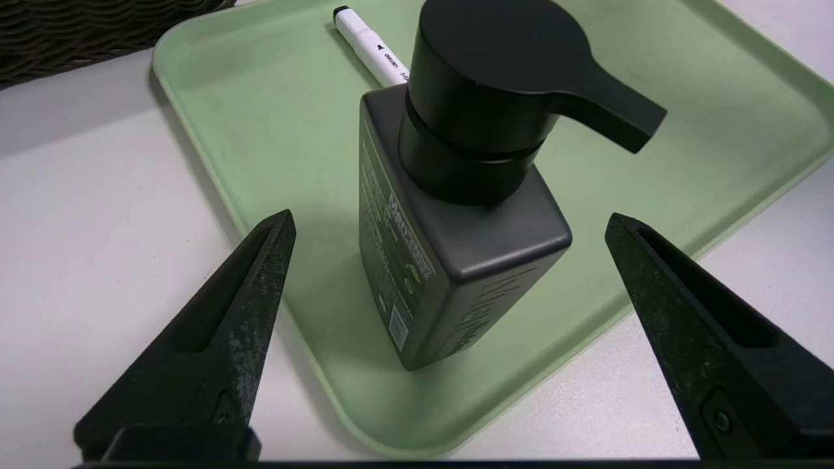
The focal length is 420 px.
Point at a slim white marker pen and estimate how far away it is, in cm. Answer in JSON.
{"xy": [389, 70], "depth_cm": 23.8}
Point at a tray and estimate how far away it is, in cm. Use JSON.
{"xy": [264, 79], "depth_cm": 24.4}
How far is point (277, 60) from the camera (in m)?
0.25
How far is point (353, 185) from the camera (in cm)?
21.7
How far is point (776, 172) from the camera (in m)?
0.26
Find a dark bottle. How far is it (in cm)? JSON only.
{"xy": [464, 232], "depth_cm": 9.2}
